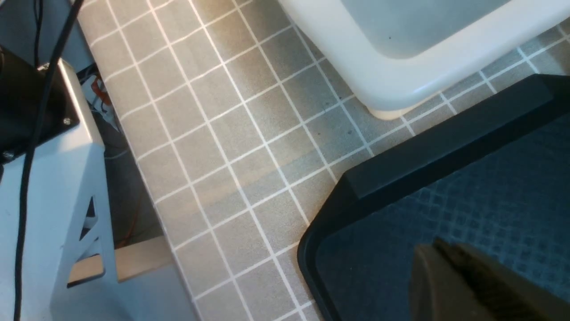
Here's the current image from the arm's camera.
Estimate, in the real 3D scene, the distance from the spot at (354, 61) to the spot at (40, 102). Round it. Answer in a sentence. They're about 33 centimetres apart.
Estimate the distance between the camera and the spot at (354, 61). Round it. Answer in a sentence. I'd estimate 22 centimetres.
What is the depth value of the spot at (40, 102)? Round it. Tell me briefly. 40 centimetres or so.
